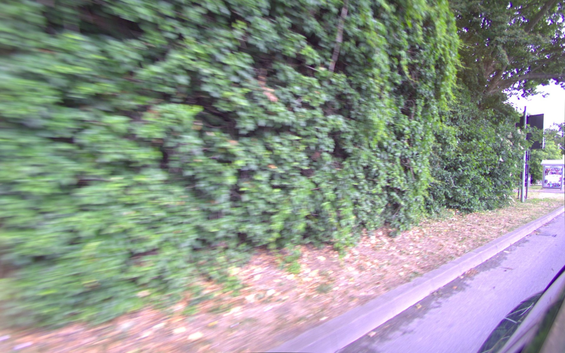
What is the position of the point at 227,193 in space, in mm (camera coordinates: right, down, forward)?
(-572, 216, 3263)

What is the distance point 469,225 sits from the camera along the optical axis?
7.10 m

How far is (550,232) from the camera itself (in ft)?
25.0

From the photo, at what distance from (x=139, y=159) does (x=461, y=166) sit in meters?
9.26

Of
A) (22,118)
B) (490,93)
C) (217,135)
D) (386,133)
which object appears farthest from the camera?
(490,93)

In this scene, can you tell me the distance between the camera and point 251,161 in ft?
10.5

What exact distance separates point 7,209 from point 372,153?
4277mm

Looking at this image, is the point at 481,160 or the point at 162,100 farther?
the point at 481,160

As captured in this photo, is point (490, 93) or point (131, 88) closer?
point (131, 88)

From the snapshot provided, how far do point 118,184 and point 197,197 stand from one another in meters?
0.80

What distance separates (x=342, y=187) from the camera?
13.2ft

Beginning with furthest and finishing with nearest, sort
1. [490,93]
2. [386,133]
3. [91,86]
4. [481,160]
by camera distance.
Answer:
1. [490,93]
2. [481,160]
3. [386,133]
4. [91,86]

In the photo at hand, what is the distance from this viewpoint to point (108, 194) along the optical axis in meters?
2.30

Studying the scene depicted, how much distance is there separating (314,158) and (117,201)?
2444 millimetres

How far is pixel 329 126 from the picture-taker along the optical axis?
358cm

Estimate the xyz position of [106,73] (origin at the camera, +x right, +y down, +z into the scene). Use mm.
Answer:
(-1325, -739, 2255)

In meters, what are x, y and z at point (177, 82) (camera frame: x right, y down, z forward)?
(-0.85, -0.72, 2.42)

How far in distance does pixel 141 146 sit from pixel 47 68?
0.77 meters

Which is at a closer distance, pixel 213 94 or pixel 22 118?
pixel 22 118

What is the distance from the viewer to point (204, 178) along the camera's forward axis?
107 inches

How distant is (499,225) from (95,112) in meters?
8.72

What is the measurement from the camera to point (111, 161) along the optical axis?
224cm

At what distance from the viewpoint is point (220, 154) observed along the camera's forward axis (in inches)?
115
